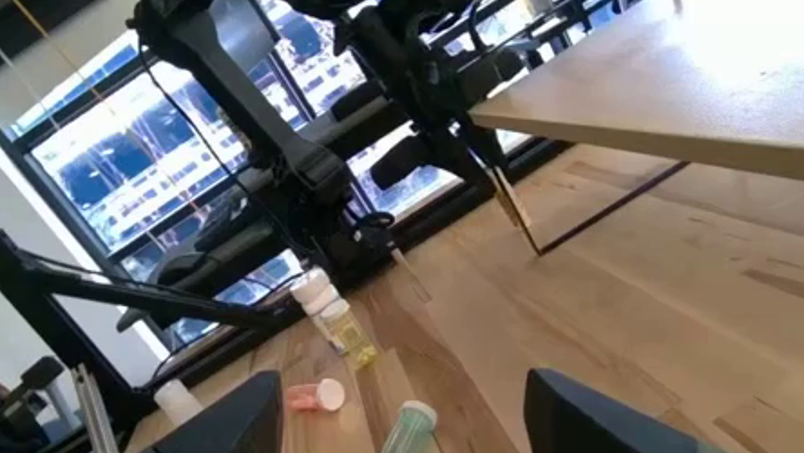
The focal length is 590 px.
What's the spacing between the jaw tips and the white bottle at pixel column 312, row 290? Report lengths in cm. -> 44.6 cm.
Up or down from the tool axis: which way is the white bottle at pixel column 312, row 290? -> Down.
